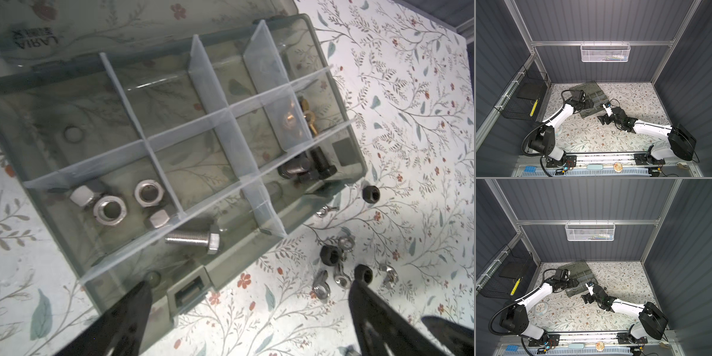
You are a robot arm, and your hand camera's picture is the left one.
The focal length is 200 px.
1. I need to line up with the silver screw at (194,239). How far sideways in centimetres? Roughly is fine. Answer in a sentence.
Taken left-right from the claw, the silver screw at (194,239) is located 5cm to the left.
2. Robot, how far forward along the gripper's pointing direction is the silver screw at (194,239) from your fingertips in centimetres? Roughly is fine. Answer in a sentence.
Along the tool axis, the silver screw at (194,239) sits beyond the tool tip by 8cm.
